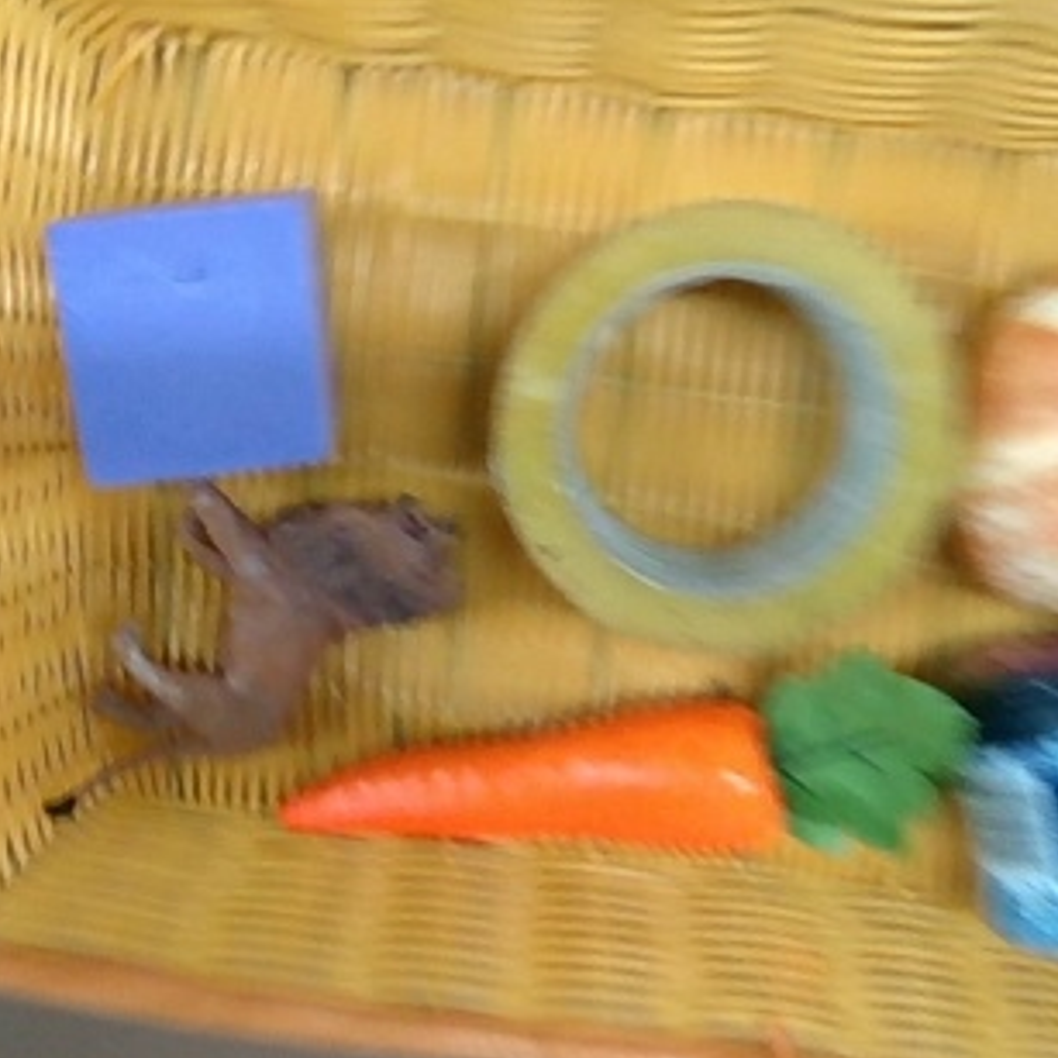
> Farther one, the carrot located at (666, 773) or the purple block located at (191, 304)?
the carrot
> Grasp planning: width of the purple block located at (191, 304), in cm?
roughly 6.0 cm
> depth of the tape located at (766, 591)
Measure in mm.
roughly 336 mm
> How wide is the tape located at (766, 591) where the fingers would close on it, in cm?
roughly 11.2 cm
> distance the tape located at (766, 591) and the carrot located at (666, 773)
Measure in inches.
roughly 2.4 in
